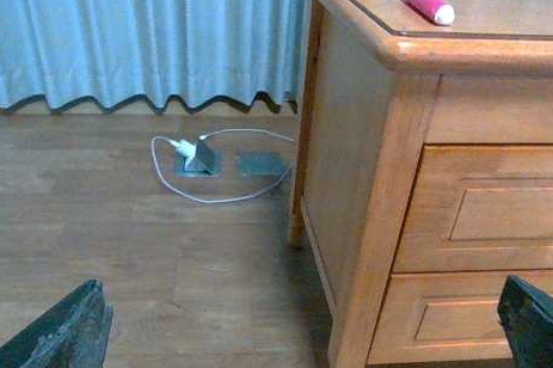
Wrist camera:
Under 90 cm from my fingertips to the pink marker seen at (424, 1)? Yep
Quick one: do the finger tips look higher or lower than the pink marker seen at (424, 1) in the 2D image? Lower
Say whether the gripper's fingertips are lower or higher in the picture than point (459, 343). Higher
